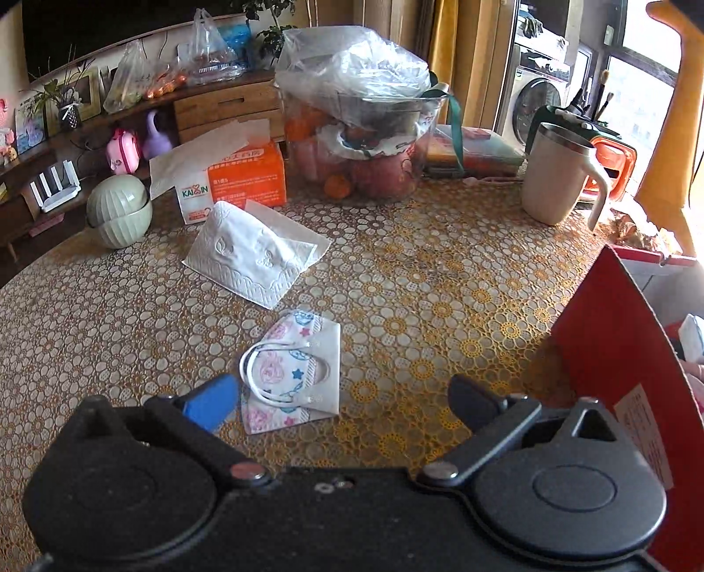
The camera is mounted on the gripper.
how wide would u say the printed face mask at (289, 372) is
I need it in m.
I'd say 0.07 m.
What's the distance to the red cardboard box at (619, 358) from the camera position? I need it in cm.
I'd say 17 cm.
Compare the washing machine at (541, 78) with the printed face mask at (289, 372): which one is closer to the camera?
The closer one is the printed face mask.
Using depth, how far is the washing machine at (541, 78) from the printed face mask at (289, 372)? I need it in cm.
approx 206 cm
